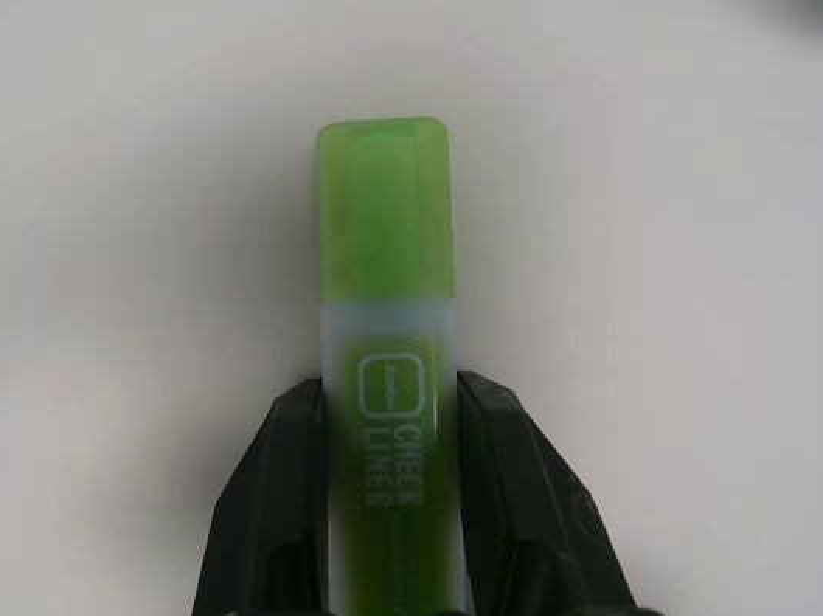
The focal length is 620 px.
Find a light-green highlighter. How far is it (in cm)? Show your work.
Position in the image: (384, 202)
Edge pixels: (324, 381), (454, 378)
Size in pixels = √((454 − 324)² + (381 − 378)²) = 130 px
True size ≈ 2.3 cm
Depth = focal length × true size / size in pixels = 620 × 2.3 / 130 = 11.0 cm
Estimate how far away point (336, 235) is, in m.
0.11
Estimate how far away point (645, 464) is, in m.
0.12
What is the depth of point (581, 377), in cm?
12.1
